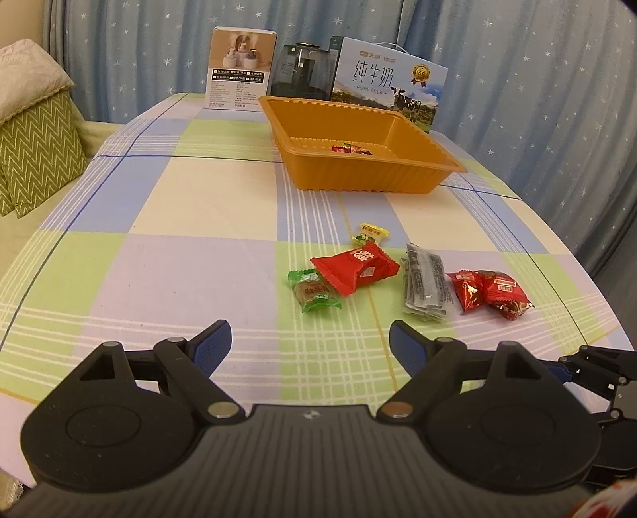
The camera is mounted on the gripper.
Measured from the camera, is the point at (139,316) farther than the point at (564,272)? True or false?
False.
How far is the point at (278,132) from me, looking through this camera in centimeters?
Its depth is about 31.9 cm.
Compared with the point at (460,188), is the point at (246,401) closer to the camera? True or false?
True.
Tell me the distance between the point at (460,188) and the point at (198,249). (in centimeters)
Roughly 44.5 cm in a straight line.
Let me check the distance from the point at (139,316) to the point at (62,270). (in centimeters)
I get 9.9 cm.
